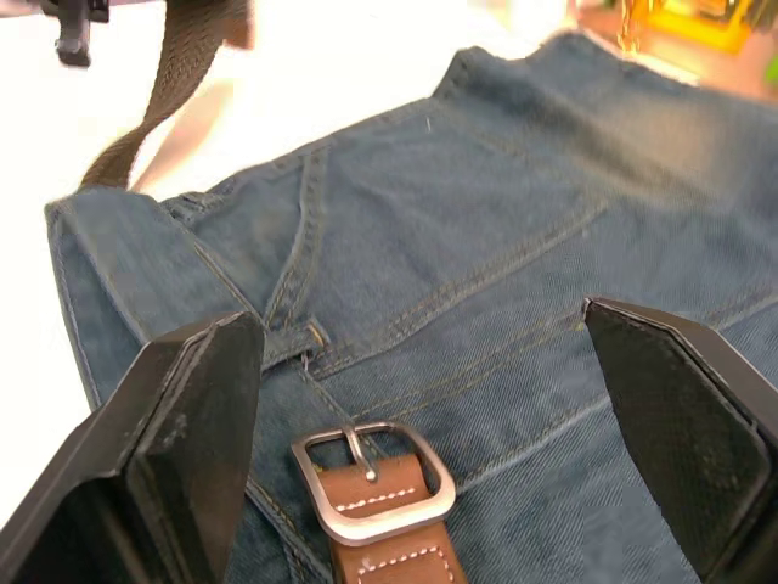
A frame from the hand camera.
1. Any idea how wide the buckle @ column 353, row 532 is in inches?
Roughly 1.5 inches
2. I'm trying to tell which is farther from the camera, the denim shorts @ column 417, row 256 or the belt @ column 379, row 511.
The denim shorts
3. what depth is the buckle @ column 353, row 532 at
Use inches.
Roughly 4.8 inches
